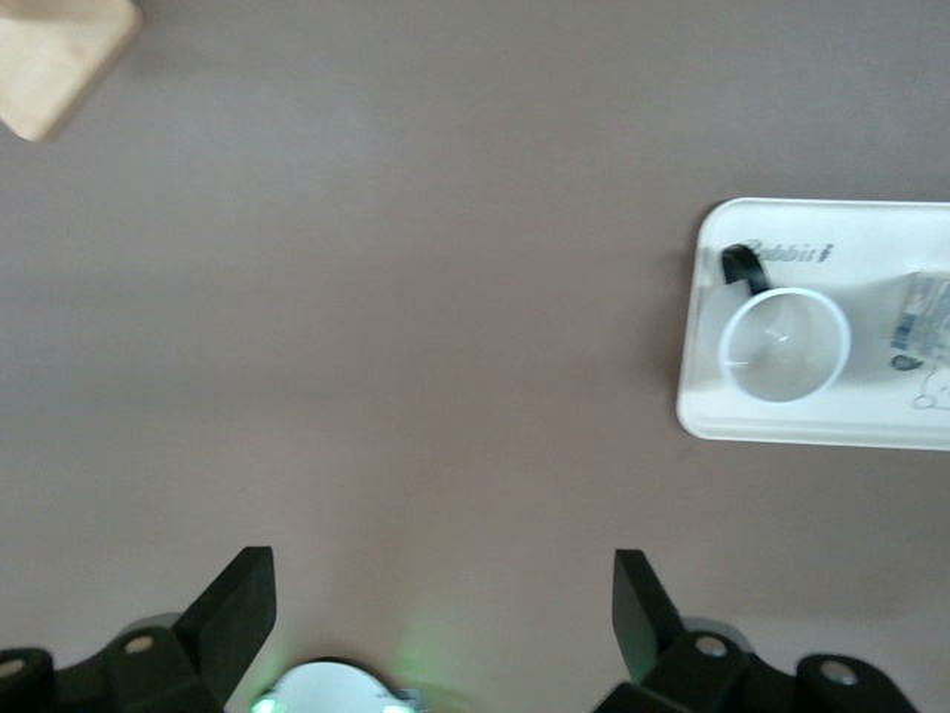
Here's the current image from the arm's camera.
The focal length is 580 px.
Prompt: Along the approach direction, how far is the black handle past the fingertips? Measure in centimeters.
Response: The black handle is 29.3 centimetres ahead.

Prompt: Am I to the right of the black handle, meaning I should slide left?
Response: no

Prompt: Tell me whether the black handle is above or below the gripper axis in the wrist view, and how far. Measure in centimeters.
Response: The black handle is 11.4 centimetres up.

